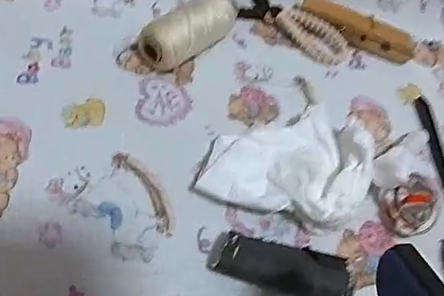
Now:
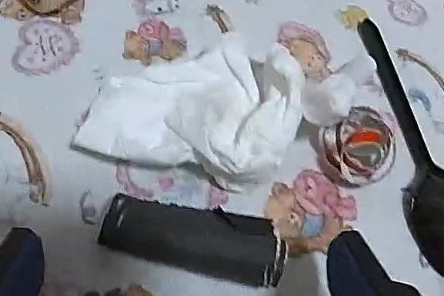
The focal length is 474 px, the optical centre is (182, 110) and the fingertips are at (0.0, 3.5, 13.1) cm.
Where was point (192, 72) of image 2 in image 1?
[288, 137]
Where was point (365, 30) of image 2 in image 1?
[419, 106]
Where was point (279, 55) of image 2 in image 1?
[357, 129]
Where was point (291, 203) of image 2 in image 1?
[356, 246]
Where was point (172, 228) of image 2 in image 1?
[270, 261]
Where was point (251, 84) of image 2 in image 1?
[333, 150]
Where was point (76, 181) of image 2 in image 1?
[194, 218]
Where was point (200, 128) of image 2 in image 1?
[297, 184]
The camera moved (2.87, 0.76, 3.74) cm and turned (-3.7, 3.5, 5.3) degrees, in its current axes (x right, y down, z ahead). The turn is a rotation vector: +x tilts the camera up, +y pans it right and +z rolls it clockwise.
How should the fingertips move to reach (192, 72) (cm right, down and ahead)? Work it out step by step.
In image 1: (288, 137)
Lens distortion: small
Without the rotation = (288, 137) rotated by (3.7, -3.5, -5.3) degrees = (259, 98)
Parallax in x = 259 - 192 = 67 px
Pixels from centre = 259 - 182 = 77 px
Depth = (focal length · move right - pixels from centre · move ahead) / parallax = (474 · 2.87 - 77 · 3.74) / 67 = (1360.38 - 287.98) / 67 = 1072.4 / 67 = 16.0 cm
Right of the camera = (x - centre x) · depth / focal length = (192 - 182) · 16.0 / 474 = 0.3 cm
Down from the camera = (y - centre y) · depth / focal length = (72 - 110) · 16.0 / 474 = -1.3 cm
From the fingertips = (right, down, depth) - fingertips = (0.3, -1.3, 16.0) - (0.0, 3.5, 13.1) = (0.3, -4.8, 2.9) cm
Between the fingers? no
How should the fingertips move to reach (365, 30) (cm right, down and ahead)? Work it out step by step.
In image 1: (419, 106)
Lens distortion: too large to triangulate
Depth ≈ 19.4 cm
Right of the camera ≈ 8.0 cm
Down from the camera ≈ -3.5 cm
From the fingertips = (right, down, depth) - fingertips = (8.0, -3.5, 19.4) - (0.0, 3.5, 13.1) = (8.0, -7.0, 6.3) cm
Between the fingers? no
